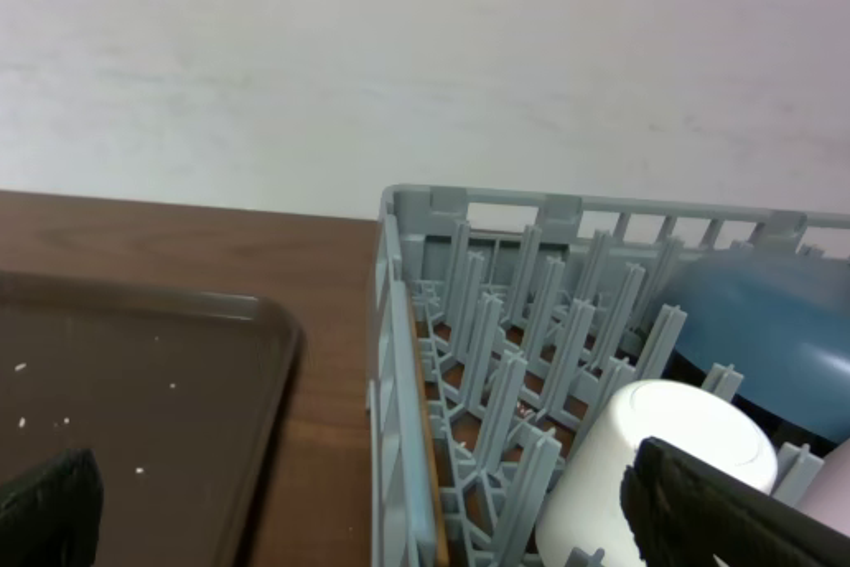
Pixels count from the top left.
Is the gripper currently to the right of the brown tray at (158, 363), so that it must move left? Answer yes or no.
Yes.
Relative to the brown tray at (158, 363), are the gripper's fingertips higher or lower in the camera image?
Lower.
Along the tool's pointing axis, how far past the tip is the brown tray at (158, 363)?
24.6 centimetres.
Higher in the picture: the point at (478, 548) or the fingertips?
The fingertips.
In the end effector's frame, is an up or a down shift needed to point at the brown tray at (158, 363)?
Down.
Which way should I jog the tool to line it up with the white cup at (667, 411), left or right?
Right.
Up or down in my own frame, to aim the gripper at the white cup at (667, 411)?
Down.
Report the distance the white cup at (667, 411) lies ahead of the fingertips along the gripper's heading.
9.8 centimetres.
